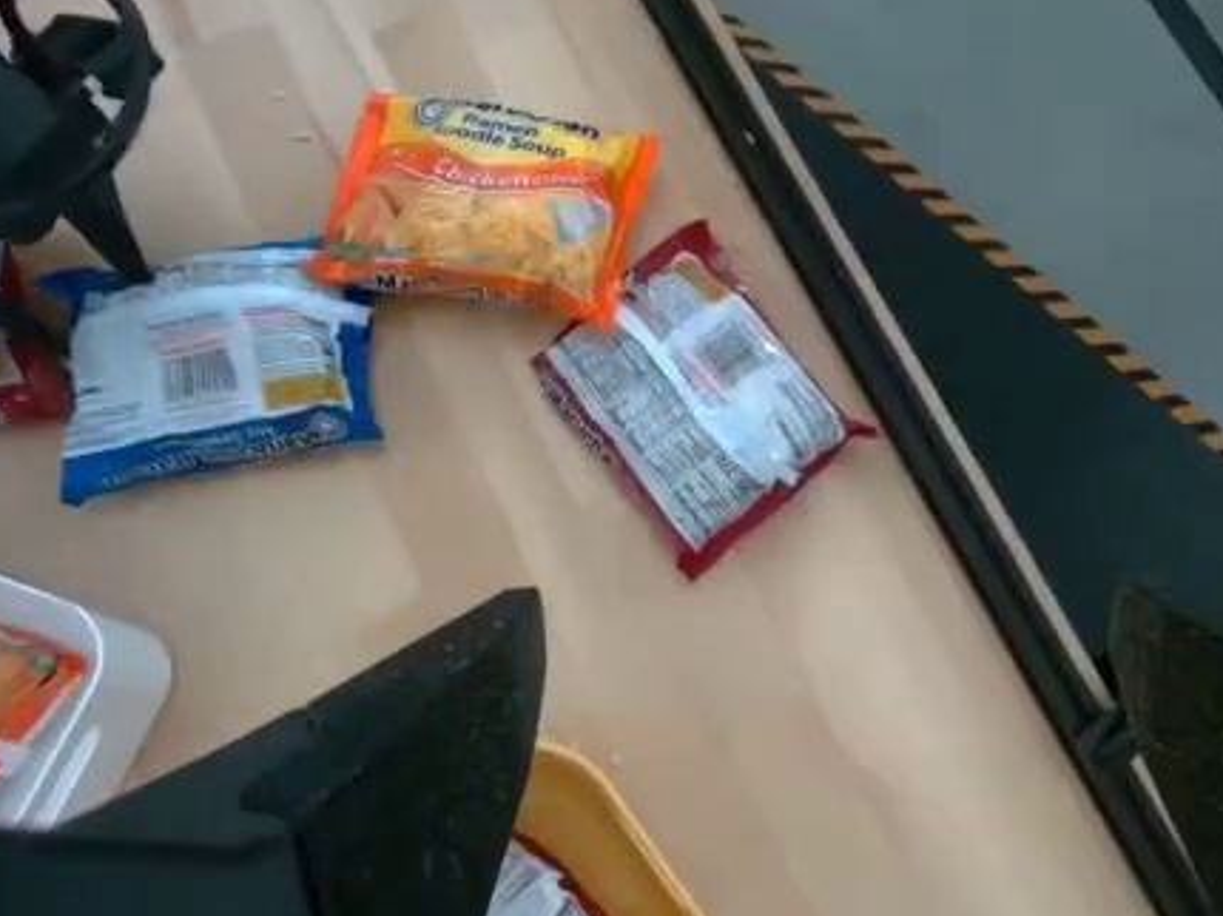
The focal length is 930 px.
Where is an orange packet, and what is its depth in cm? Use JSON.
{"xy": [490, 194], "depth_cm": 43.6}
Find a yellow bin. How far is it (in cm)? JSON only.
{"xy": [578, 820], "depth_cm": 37.0}
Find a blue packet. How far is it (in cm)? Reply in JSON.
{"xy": [217, 351], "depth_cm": 41.0}
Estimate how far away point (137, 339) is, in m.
0.41
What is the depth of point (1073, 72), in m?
1.62
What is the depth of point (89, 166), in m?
0.35
